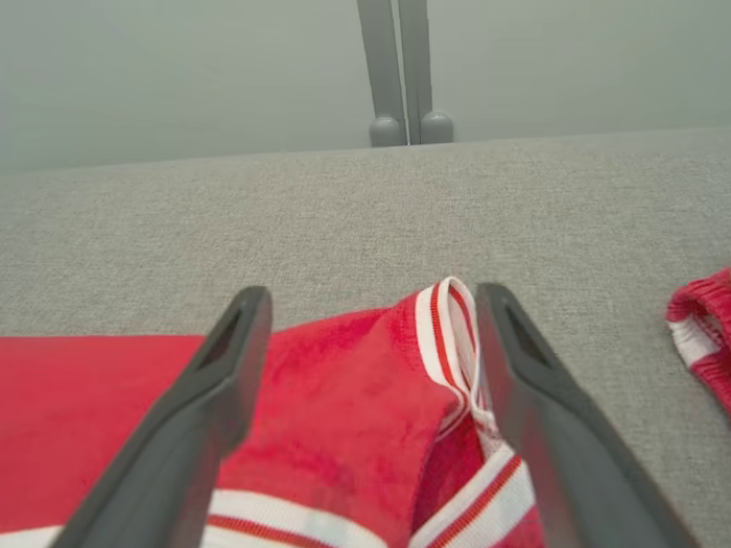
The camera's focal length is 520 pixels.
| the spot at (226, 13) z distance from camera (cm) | 58.0 |
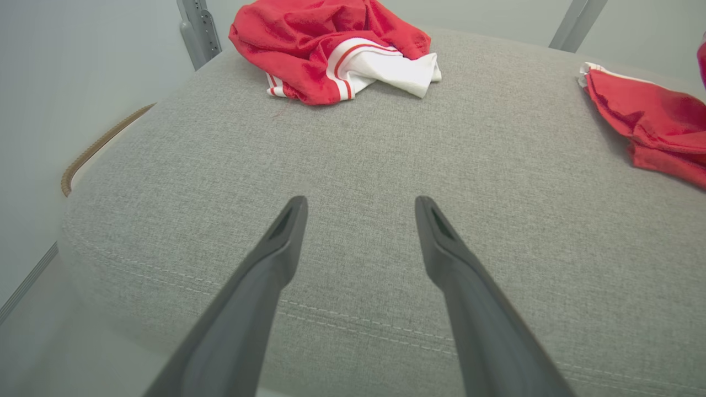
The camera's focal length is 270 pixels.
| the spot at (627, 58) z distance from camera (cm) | 64.7 |
